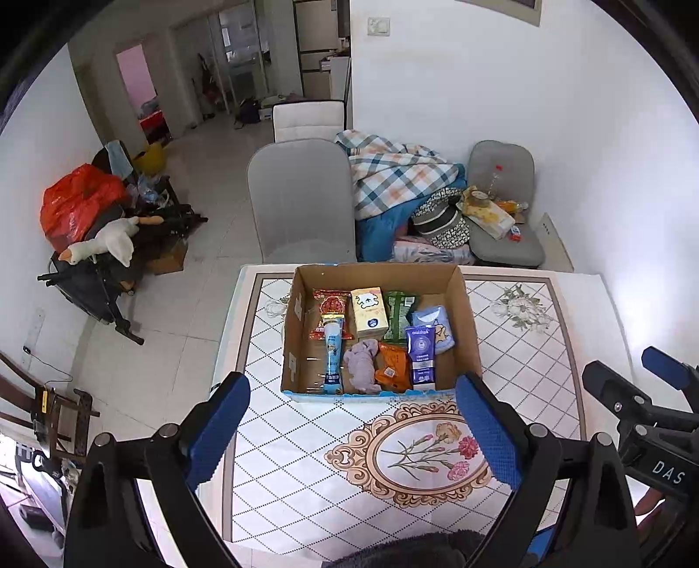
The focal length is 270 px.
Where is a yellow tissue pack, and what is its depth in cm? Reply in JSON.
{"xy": [369, 311], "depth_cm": 54.0}
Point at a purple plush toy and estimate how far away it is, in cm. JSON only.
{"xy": [365, 365], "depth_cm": 48.8}
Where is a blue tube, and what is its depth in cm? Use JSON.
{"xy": [332, 354], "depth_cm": 50.1}
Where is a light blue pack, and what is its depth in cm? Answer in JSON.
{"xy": [437, 322], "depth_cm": 52.9}
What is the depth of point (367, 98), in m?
0.942
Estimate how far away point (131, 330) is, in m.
1.368
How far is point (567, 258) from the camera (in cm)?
87.8
